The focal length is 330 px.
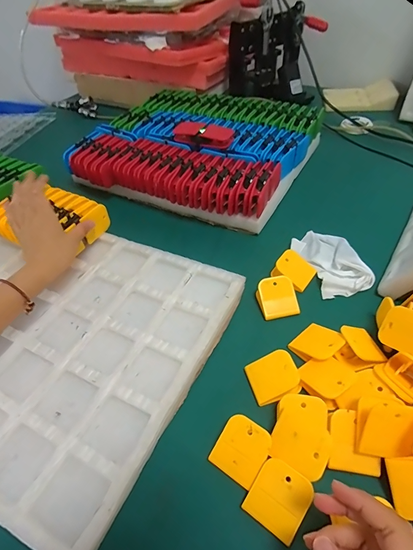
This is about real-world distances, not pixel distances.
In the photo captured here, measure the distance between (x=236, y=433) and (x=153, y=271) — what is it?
0.821 ft

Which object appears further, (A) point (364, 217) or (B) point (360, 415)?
(A) point (364, 217)

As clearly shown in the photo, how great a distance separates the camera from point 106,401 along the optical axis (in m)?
0.346

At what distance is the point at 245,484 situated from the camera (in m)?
0.299

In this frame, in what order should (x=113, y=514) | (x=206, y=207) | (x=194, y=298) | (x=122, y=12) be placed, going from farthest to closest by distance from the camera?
(x=122, y=12), (x=206, y=207), (x=194, y=298), (x=113, y=514)

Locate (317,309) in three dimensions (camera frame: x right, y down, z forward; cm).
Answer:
(15.0, 4.8, 44.3)

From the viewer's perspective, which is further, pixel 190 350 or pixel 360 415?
pixel 190 350

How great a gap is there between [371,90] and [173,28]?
1.759 feet

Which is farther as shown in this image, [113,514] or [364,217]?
[364,217]

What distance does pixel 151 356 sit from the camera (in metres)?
0.384

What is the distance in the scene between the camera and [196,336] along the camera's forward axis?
39.4 cm

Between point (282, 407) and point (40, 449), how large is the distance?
9.73 inches

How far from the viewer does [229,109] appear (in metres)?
0.734

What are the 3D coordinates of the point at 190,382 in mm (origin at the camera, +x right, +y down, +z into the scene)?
(-18, 124, 368)

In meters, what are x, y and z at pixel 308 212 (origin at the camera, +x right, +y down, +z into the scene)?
(0.197, -0.120, 0.638)

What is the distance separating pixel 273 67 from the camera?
867mm

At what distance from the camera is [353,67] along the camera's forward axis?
0.922 m

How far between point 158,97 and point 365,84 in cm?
57.3

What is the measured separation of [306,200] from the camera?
0.658 m

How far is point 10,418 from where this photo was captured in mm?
336

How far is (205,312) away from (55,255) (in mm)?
216

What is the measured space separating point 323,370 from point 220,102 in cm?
64.6

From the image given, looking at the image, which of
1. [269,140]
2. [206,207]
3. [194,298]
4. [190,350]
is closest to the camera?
[190,350]
